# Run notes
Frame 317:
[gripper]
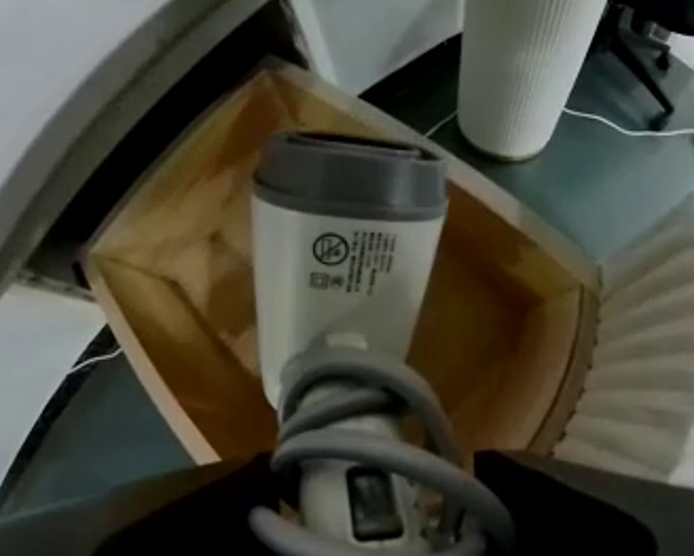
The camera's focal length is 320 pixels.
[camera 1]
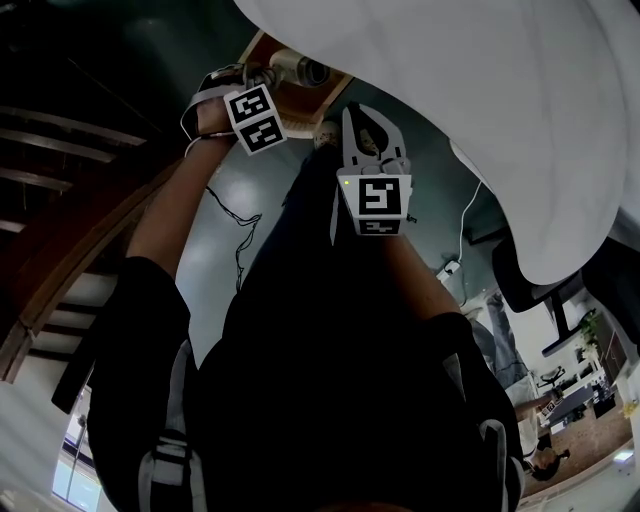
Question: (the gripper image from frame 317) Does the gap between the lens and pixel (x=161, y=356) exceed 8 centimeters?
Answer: yes

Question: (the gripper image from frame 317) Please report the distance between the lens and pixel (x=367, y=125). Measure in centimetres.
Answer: 19.3 centimeters

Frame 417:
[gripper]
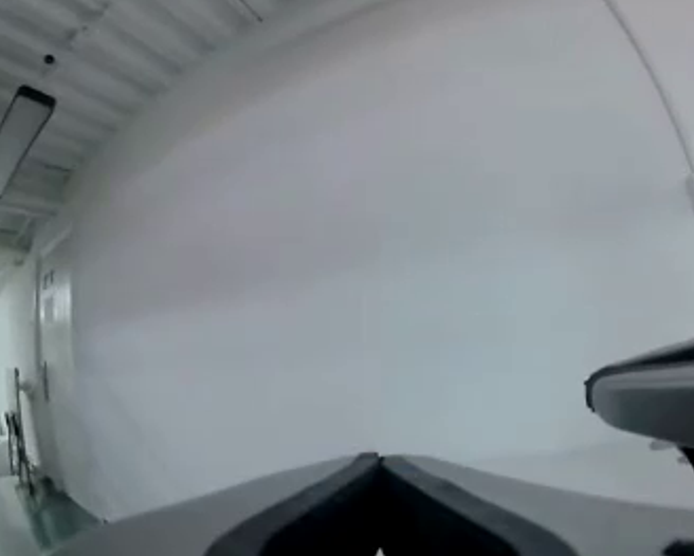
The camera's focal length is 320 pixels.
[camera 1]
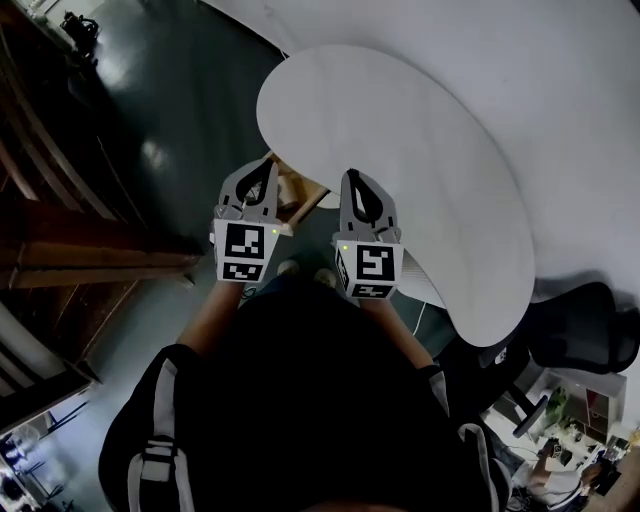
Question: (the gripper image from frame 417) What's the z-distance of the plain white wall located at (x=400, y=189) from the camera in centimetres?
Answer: 94.1 centimeters

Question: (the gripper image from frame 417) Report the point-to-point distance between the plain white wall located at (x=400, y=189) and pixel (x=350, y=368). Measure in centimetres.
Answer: 57.0 centimeters

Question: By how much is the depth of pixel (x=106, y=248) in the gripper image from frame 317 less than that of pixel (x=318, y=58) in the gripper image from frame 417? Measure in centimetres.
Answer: 93.8 centimeters

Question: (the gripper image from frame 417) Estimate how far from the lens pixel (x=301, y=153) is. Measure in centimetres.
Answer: 113.4 centimeters

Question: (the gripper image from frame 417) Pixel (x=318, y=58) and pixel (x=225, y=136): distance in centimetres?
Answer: 52.3 centimeters

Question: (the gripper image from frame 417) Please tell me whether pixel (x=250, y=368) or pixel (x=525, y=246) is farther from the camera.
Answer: pixel (x=250, y=368)

